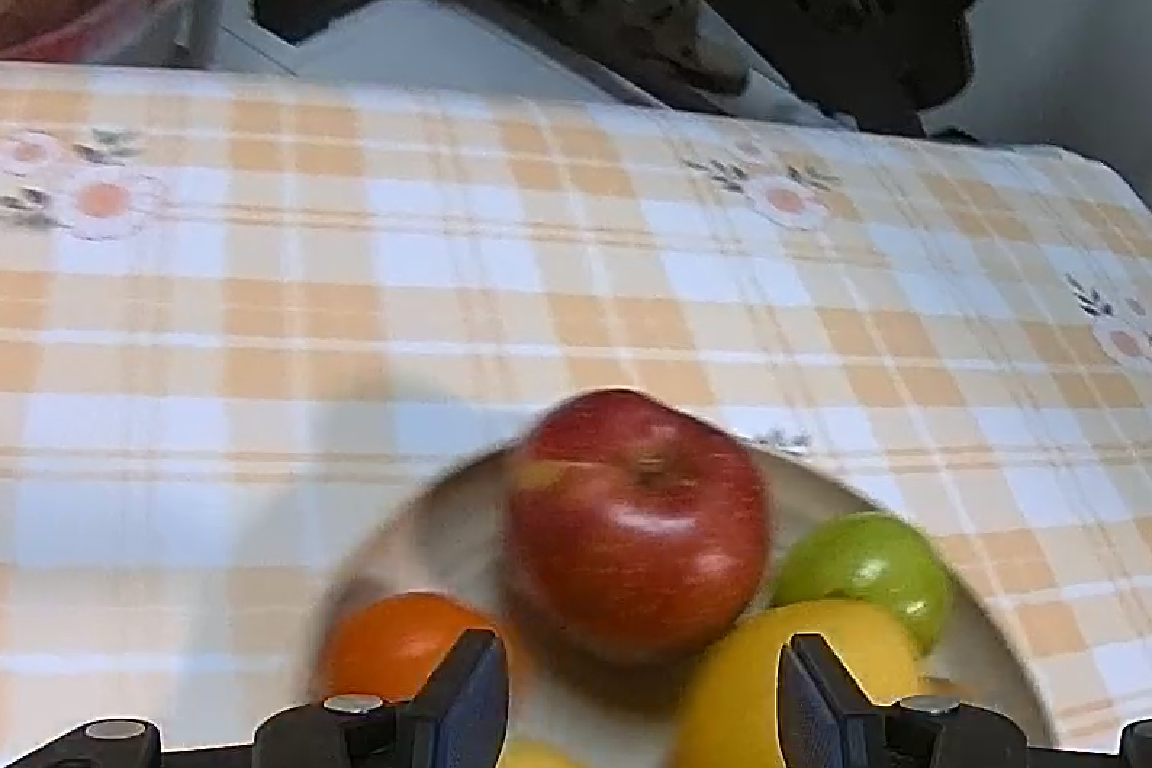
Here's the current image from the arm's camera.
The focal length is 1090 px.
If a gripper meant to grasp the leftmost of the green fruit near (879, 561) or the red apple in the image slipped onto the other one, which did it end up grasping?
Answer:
the green fruit
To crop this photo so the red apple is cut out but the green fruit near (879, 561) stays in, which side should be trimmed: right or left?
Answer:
left
